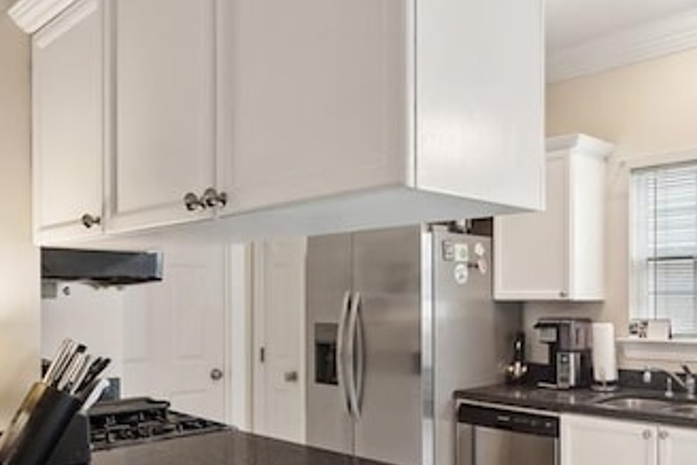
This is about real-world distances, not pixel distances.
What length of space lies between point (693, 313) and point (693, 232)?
1.30 ft

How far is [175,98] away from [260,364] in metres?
3.11

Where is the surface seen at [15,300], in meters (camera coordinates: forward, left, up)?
(2.02, 0.90, -0.20)

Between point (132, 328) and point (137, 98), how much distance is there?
2.48 m

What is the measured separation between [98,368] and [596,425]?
1894 millimetres

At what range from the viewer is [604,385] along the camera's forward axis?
3134 millimetres

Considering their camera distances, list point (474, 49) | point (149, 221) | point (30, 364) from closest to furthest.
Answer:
point (474, 49), point (149, 221), point (30, 364)

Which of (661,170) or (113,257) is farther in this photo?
(661,170)

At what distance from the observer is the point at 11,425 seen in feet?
6.12

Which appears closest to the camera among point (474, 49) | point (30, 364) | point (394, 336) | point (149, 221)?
point (474, 49)

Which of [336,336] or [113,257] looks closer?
[113,257]

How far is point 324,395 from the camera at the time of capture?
359 centimetres

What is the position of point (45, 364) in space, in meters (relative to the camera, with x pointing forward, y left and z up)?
(2.46, 1.01, -0.46)

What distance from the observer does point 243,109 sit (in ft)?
4.55

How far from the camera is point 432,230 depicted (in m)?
3.17

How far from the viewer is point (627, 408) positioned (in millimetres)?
2601

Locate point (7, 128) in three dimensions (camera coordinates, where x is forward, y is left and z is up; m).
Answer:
(2.08, 0.91, 0.27)

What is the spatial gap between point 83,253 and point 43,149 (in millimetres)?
332

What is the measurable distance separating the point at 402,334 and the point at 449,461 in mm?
664

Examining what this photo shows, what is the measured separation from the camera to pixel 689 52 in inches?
123

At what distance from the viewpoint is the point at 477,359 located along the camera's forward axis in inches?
131

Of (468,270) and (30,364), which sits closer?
(30,364)

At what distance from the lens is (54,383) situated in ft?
6.06
